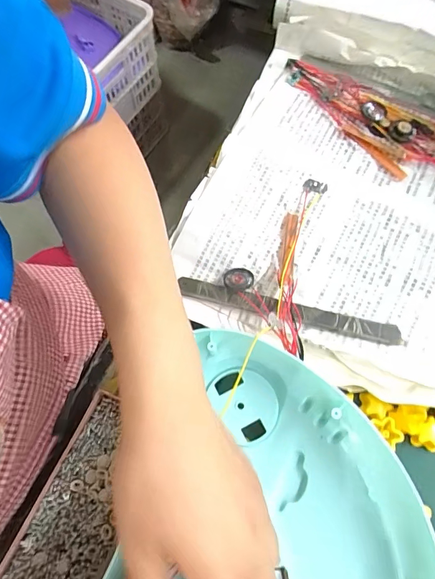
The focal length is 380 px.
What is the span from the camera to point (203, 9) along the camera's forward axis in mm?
1350

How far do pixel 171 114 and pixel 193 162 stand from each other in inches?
6.39

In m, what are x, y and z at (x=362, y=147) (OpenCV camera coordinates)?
(0.154, -0.151, 0.410)

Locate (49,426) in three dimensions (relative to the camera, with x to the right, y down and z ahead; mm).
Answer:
(-123, 101, 271)

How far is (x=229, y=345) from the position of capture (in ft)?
0.90

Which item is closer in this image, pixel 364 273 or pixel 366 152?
pixel 364 273

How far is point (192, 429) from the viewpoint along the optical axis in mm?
174

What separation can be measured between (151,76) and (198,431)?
3.894 ft

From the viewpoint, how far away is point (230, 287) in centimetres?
34.5

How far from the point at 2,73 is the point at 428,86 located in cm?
44.5

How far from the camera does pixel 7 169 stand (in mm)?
192

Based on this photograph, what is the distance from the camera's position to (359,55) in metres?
0.45

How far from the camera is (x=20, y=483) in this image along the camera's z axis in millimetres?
257

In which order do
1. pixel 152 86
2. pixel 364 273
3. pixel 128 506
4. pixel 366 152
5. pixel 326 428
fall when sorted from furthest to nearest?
pixel 152 86 → pixel 366 152 → pixel 364 273 → pixel 326 428 → pixel 128 506

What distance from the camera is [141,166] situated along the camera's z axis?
9.54 inches

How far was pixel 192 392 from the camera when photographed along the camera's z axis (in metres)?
0.18

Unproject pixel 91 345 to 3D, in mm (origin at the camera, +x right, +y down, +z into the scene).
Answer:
(-115, 52, 342)

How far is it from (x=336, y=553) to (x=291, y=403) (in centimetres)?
9.5

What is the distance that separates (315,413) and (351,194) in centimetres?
22.6

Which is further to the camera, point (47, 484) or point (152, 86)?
point (152, 86)

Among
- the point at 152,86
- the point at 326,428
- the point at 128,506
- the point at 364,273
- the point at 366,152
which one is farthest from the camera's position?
the point at 152,86

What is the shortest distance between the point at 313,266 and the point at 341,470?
0.585 ft

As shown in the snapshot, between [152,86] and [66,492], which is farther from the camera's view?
[152,86]
